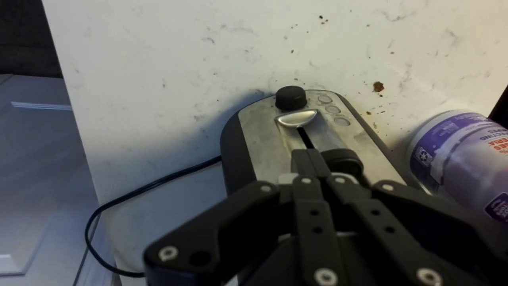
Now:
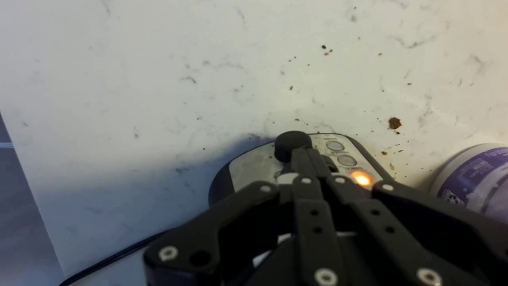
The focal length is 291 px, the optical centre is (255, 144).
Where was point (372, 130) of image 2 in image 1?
[359, 92]
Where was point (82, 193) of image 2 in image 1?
[118, 132]
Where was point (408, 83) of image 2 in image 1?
[391, 52]
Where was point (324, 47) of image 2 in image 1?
[321, 17]
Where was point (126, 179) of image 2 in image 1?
[154, 123]
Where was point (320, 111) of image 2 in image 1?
[316, 73]
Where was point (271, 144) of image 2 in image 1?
[273, 97]
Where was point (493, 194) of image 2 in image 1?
[455, 149]
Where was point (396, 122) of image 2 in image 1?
[380, 86]
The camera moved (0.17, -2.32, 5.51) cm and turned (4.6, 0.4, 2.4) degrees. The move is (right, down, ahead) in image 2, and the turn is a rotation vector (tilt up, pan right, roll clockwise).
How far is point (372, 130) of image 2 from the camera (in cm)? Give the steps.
Same point in image 1: (359, 92)
Lens distortion: small
With the camera's turn undone = (359, 92) rotated by (-4.6, -0.4, -2.4) degrees = (354, 112)
Shift in x = 354 - 372 = -18 px
Pixels from centre = 354 - 255 = 99 px
Depth = (focal length * move right - pixels from centre * move ahead) / shift = (291 * 0.17 - 99 * 5.51) / (-18) = (49.47 - 545.49) / (-18) = -496.02 / (-18) = 27.6 cm
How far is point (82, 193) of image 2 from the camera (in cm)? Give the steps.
Same point in image 1: (118, 132)
Lens distortion: small
With the camera's turn undone = (118, 132) rotated by (-4.6, -0.4, -2.4) degrees = (116, 161)
Shift in x = 116 - 82 = 34 px
Pixels from centre = 116 - 255 = -139 px
Depth = (focal length * move right - pixels from centre * move ahead) / shift = (291 * 0.17 - (-139) * 5.51) / 34 = (49.47 - (-765.89)) / 34 = 815.36 / 34 = 24.0 cm
